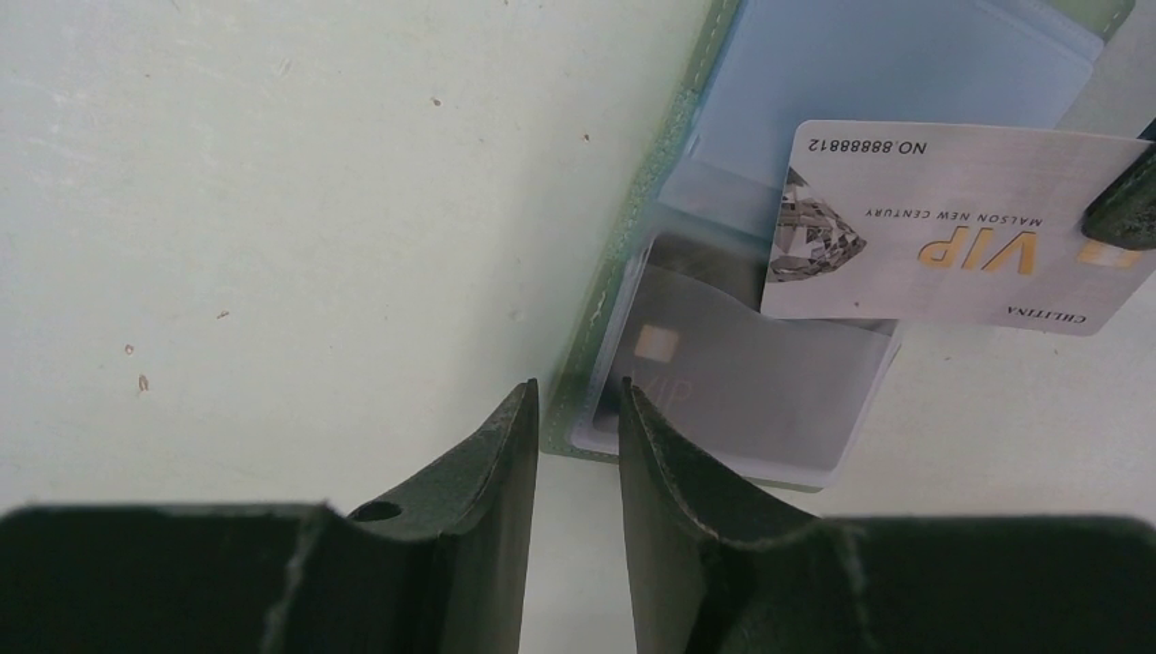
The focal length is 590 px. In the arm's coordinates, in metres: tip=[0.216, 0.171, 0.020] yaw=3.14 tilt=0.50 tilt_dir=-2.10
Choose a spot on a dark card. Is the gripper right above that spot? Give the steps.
Dark card: pixel (723, 368)
Spot straight below the gripper: (572, 384)
Error right in the picture ≈ 0.040 m
Error up in the picture ≈ 0.001 m
Picture right, in the arm's axes = (cos(yaw), sin(yaw)) = (cos(3.14), sin(3.14)) = (-1.000, 0.002)
Picture up, in the arm's axes = (-sin(yaw), cos(yaw)) = (-0.002, -1.000)
Move = error right · picture right + error up · picture up = 0.040 · (-1.000, 0.002) + 0.001 · (-0.002, -1.000) = (-0.040, -0.001) m
Goal = tip + move = (0.216, 0.171) + (-0.040, -0.001) = (0.176, 0.170) m
Length of the move = √((-0.040)² + (-0.001)²) = 0.040 m
Lined up (within 0.02 m)? 0.040 ≥ 0.02, so no
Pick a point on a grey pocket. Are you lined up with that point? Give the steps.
Grey pocket: pixel (804, 409)
Spot straight below the gripper: (572, 384)
Error right in the picture ≈ 0.068 m
Error up in the picture ≈ -0.017 m
Picture right, in the arm's axes = (cos(yaw), sin(yaw)) = (cos(3.14), sin(3.14)) = (-1.000, 0.002)
Picture up, in the arm's axes = (-sin(yaw), cos(yaw)) = (-0.002, -1.000)
Move = error right · picture right + error up · picture up = 0.068 · (-1.000, 0.002) + (-0.017) · (-0.002, -1.000) = (-0.068, 0.017) m
Goal = tip + move = (0.216, 0.171) + (-0.068, 0.017) = (0.148, 0.188) m
Length of the move = √((-0.068)² + 0.017²) = 0.070 m
Lined up (within 0.02 m)? 0.070 ≥ 0.02, so no
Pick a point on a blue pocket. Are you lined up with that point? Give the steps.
Blue pocket: pixel (873, 68)
Spot straight below the gripper: (572, 384)
Error right in the picture ≈ 0.072 m
Error up in the picture ≈ 0.075 m
Picture right, in the arm's axes = (cos(yaw), sin(yaw)) = (cos(3.14), sin(3.14)) = (-1.000, 0.002)
Picture up, in the arm's axes = (-sin(yaw), cos(yaw)) = (-0.002, -1.000)
Move = error right · picture right + error up · picture up = 0.072 · (-1.000, 0.002) + 0.075 · (-0.002, -1.000) = (-0.072, -0.075) m
Goal = tip + move = (0.216, 0.171) + (-0.072, -0.075) = (0.144, 0.096) m
Length of the move = √((-0.072)² + (-0.075)²) = 0.104 m
Lined up (within 0.02 m)? 0.104 ≥ 0.02, so no
